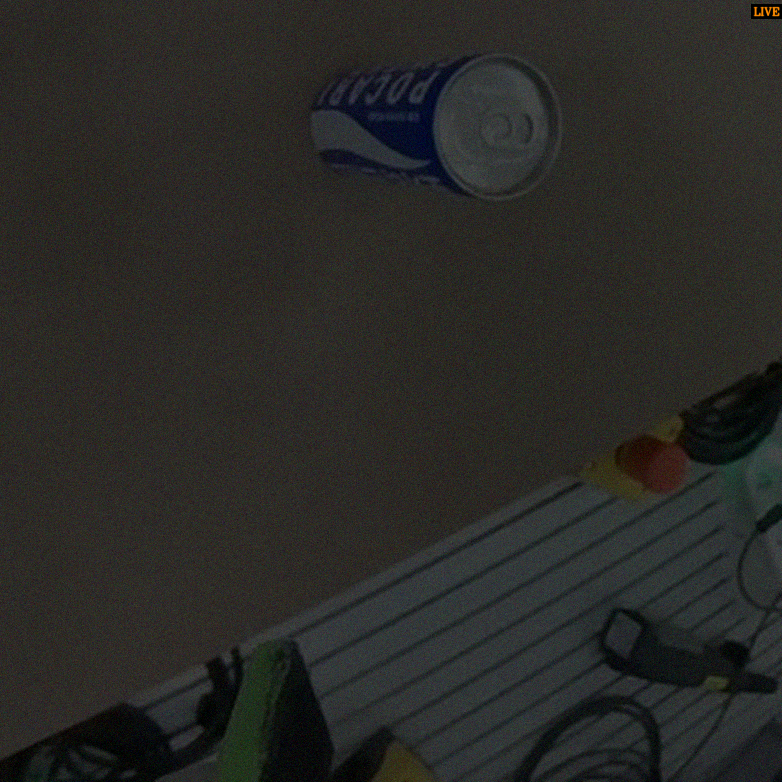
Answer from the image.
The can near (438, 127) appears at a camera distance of 31 centimetres.
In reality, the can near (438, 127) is 5 centimetres wide.
